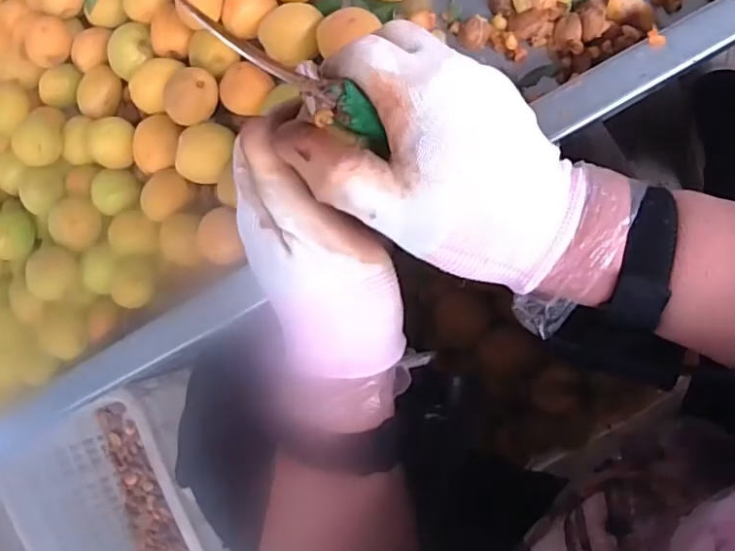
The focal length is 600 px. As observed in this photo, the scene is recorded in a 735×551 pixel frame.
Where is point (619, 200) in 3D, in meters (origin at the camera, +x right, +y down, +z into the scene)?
(0.105, -0.030, 0.234)

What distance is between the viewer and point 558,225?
232 mm

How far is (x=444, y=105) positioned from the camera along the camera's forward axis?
0.219 meters

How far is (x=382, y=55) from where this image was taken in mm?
220

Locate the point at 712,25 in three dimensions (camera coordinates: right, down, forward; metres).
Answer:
(0.196, -0.139, 0.278)

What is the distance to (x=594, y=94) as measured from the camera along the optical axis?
30.0 centimetres

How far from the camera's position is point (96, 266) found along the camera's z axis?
1.379ft

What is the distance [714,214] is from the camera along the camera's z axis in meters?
0.222

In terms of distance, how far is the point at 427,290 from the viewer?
54.5 centimetres

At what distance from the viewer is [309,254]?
9.78 inches

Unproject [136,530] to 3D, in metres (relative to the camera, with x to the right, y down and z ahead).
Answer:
(-0.370, 0.412, 0.843)

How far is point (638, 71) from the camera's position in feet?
0.962

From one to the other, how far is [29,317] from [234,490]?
0.208 meters
